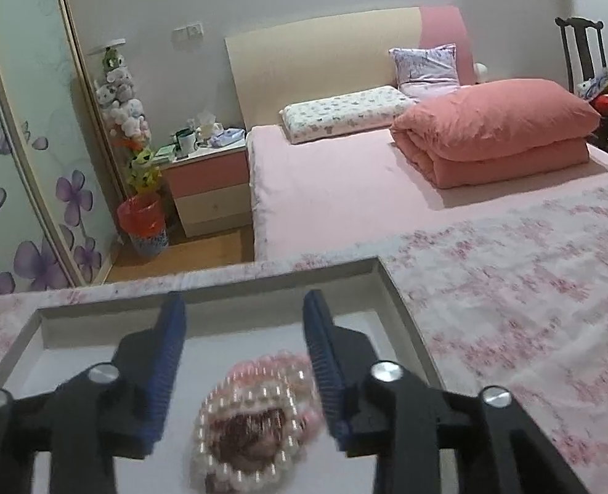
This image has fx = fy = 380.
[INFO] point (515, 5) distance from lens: 196 cm
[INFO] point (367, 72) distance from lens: 203 cm
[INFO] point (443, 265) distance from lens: 34 cm
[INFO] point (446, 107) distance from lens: 115 cm
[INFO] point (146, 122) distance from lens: 196 cm
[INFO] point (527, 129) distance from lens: 102 cm
